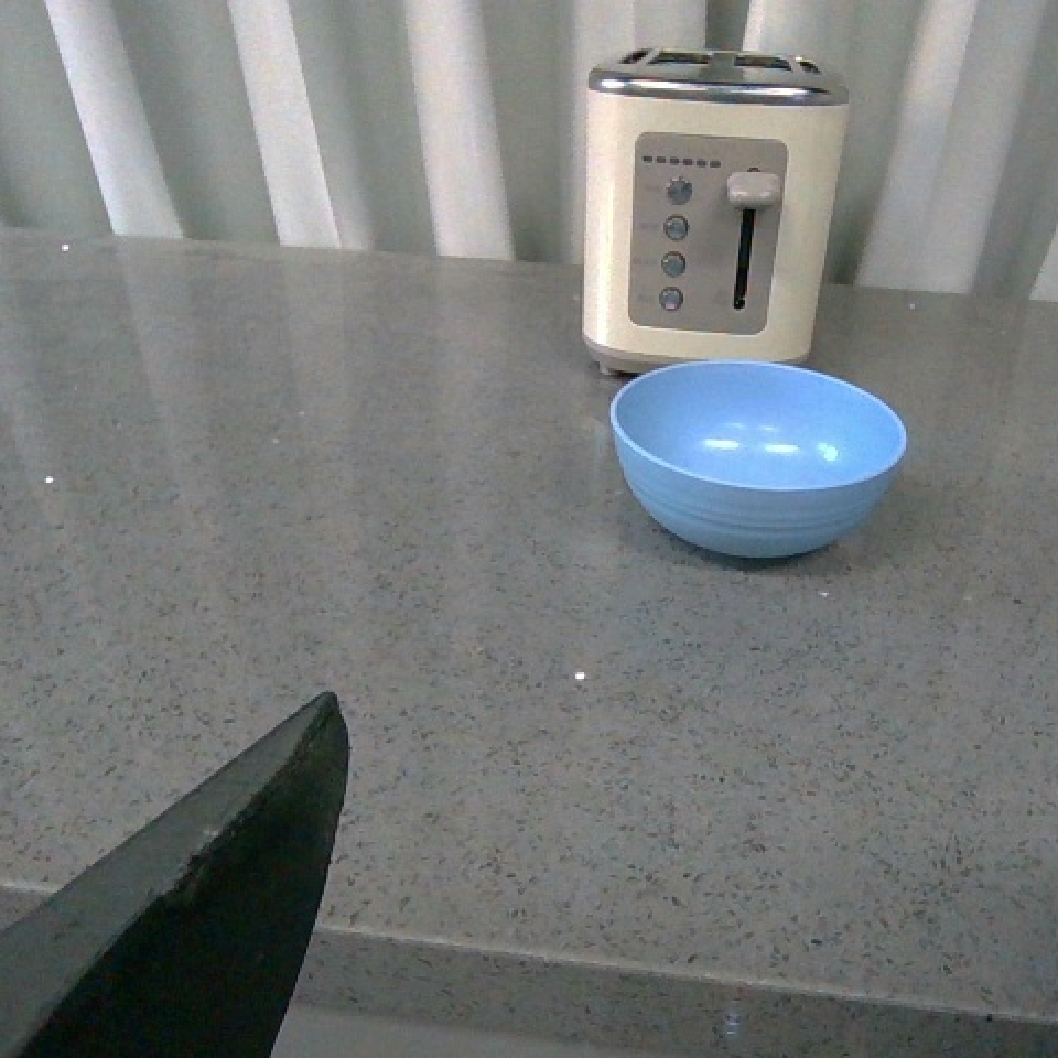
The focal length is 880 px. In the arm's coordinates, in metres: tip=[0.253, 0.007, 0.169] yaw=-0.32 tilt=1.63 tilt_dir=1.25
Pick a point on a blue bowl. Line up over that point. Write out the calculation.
Blue bowl: pixel (759, 461)
Spot straight below the gripper: below the image
Gap right in the image ≈ 0.066 m
Gap up in the image ≈ 0.345 m
Image right, in the arm's axes = (cos(yaw), sin(yaw)) = (cos(-0.32), sin(-0.32)) = (0.949, -0.315)
Image up, in the arm's axes = (-sin(yaw), cos(yaw)) = (0.315, 0.949)
Move = gap right × image right + gap up × image up = 0.066 × (0.949, -0.315) + 0.345 × (0.315, 0.949) = (0.171, 0.307) m
Goal = tip + move = (0.253, 0.007) + (0.171, 0.307) = (0.424, 0.314) m
Distance to move = √(0.171² + 0.307²) = 0.351 m
Lined up before moving (within 0.02 m)? 0.351 ≥ 0.02, so no
